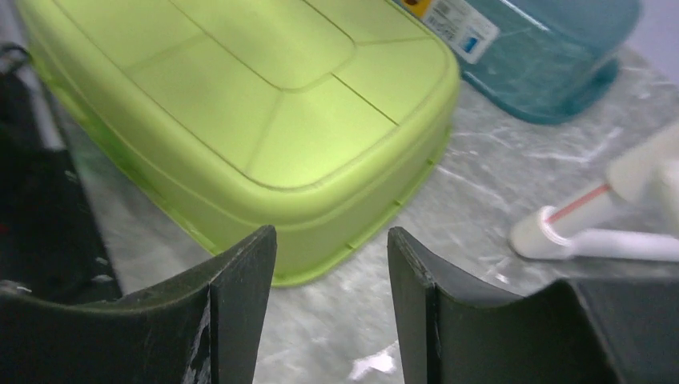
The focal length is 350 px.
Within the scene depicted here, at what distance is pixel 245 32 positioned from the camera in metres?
0.26

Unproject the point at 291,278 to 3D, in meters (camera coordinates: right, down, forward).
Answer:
(-0.039, 0.064, 0.250)

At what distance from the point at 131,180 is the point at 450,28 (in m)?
0.36

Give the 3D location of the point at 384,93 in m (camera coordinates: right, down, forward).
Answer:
(0.029, -0.072, 0.256)

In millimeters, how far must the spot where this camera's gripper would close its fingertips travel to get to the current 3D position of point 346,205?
75

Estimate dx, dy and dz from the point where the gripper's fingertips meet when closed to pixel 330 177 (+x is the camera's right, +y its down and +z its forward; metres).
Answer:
(-0.004, -0.027, 0.065)

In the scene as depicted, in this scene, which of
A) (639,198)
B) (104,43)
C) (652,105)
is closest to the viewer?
(639,198)

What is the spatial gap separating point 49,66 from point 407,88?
26.9 cm

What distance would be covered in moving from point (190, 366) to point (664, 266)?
0.43 meters

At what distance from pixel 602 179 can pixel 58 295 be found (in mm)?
351

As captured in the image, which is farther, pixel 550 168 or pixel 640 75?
pixel 640 75

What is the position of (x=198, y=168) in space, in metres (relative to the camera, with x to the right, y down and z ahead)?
(-0.087, -0.013, 0.206)

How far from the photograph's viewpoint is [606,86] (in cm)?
43.2

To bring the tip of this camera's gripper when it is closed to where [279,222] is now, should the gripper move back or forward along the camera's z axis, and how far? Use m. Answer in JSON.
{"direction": "forward", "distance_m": 0.057}

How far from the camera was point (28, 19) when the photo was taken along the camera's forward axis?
244 millimetres

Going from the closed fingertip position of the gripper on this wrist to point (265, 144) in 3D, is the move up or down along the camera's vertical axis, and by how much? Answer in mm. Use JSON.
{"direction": "up", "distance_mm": 47}

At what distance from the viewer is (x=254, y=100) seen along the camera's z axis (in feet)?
0.75

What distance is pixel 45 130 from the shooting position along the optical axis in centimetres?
27.0

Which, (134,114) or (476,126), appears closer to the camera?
(134,114)

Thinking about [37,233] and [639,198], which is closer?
[639,198]

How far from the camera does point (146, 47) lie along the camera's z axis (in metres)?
0.23

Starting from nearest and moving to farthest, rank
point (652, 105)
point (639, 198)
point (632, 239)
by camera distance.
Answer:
point (639, 198)
point (632, 239)
point (652, 105)

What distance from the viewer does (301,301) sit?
251mm

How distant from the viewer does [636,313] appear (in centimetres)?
3.2

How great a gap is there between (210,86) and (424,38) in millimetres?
182

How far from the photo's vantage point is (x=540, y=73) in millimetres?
370

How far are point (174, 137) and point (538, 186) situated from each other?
33.2 cm
